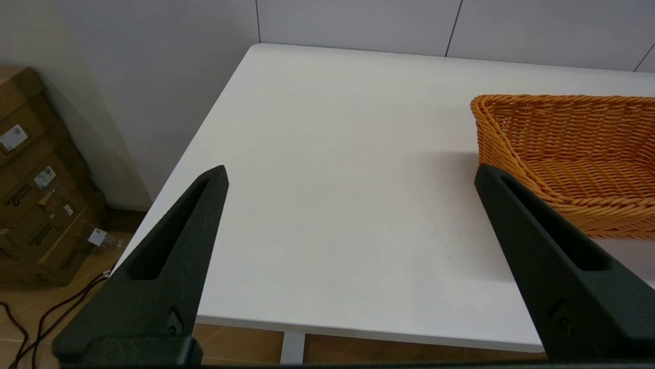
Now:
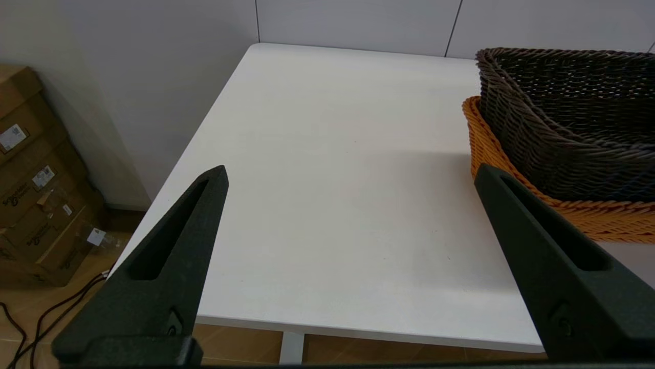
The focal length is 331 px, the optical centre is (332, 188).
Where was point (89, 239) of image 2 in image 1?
[90, 239]
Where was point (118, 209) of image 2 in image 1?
[120, 209]
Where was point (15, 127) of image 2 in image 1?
[17, 127]
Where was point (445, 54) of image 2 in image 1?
[445, 54]
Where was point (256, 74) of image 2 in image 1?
[256, 74]
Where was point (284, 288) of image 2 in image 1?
[285, 288]
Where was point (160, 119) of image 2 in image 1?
[161, 119]
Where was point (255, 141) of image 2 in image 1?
[255, 141]
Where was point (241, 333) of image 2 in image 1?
[242, 334]
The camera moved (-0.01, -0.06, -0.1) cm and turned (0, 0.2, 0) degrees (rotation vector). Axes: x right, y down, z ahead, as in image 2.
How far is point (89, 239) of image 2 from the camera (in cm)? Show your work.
Same point in image 1: (90, 239)
Lens distortion: small
Without the rotation = (90, 239) rotated by (0, -0.2, 0) degrees = (88, 239)
Shift in x = 88 - 89 = -1 px, too small to triangulate
Depth ≈ 104.4 cm
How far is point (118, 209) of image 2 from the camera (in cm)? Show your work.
Same point in image 1: (120, 209)
Lens distortion: small
Without the rotation = (120, 209) rotated by (0, -0.2, 0) degrees = (118, 209)
Shift in x = 118 - 118 = 0 px, too small to triangulate
Depth ≈ 118.9 cm
